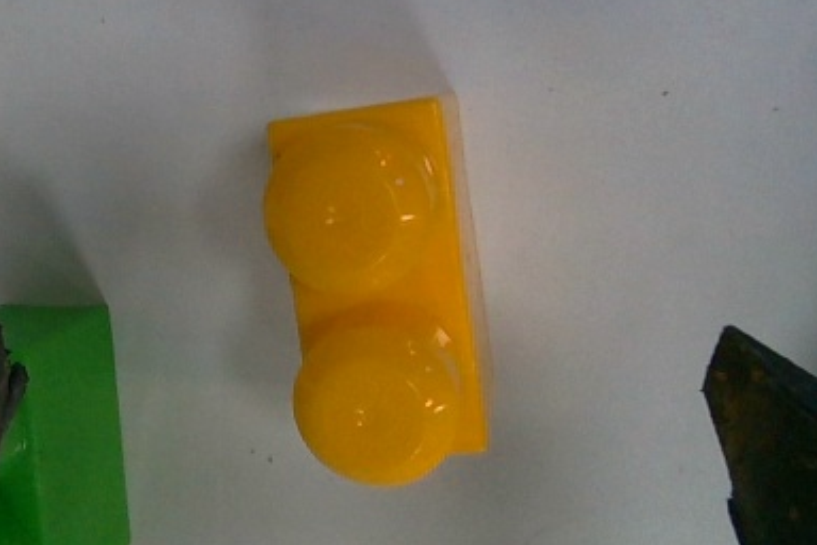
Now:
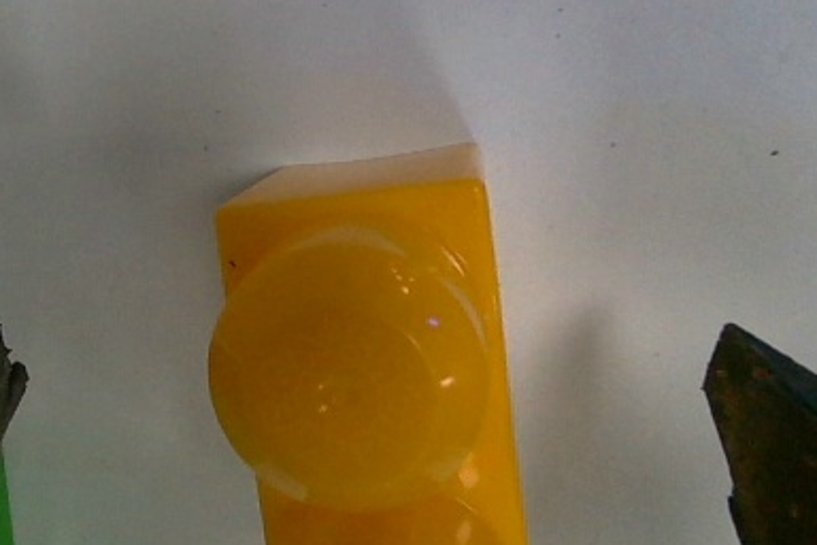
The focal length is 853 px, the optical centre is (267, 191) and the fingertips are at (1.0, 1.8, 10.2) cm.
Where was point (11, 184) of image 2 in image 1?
[120, 128]
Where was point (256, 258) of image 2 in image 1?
[294, 151]
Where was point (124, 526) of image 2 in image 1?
[200, 383]
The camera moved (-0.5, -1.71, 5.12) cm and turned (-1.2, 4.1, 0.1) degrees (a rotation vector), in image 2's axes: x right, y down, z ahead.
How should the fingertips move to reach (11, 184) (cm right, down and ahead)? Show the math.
Same point in image 1: (120, 128)
Lens distortion: small
Corrected for the turn = (120, 128) rotated by (1.2, -4.1, -0.1) degrees = (56, 109)
Parallax in y = 109 − 184 = -75 px
Pixels from centre = 109 − 191 = -82 px
Depth = (focal length × move down − pixels from centre × move ahead) / parallax = (853 × (-1.71) − (-82) × 5.12) / (-75) = (-1458.63 − (-419.84)) / (-75) = -1038.79 / (-75) = 13.9 cm
Right of the camera = (x − centre x) × depth / focal length = (11 − 267) × 13.9 / 853 = -4.2 cm
Down from the camera = (y − centre y) × depth / focal length = (184 − 191) × 13.9 / 853 = -0.1 cm
Offset = (right, down, depth) − fingertips = (-4.2, -0.1, 13.9) − (1.0, 1.8, 10.2) = (-5.2, -1.9, 3.7) cm
Would closing now pinch that exact spot? no
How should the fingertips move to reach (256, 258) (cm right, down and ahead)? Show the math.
Same point in image 1: (294, 151)
Lens distortion: small
Corrected for the turn = (294, 151) rotated by (1.2, -4.1, -0.1) degrees = (233, 133)
Parallax in y = 133 − 258 = -125 px
Pixels from centre = 133 − 191 = -58 px
Depth = (focal length × move down − pixels from centre × move ahead) / parallax = (853 × (-1.71) − (-58) × 5.12) / (-125) = (-1458.63 − (-296.96)) / (-125) = -1161.67 / (-125) = 9.3 cm
Right of the camera = (x − centre x) × depth / focal length = (256 − 267) × 9.3 / 853 = -0.1 cm
Down from the camera = (y − centre y) × depth / focal length = (258 − 191) × 9.3 / 853 = 0.7 cm
Offset = (right, down, depth) − fingertips = (-0.1, 0.7, 9.3) − (1.0, 1.8, 10.2) = (-1.1, -1.1, -0.9) cm
Would closing now pinch that exact spot? maybe
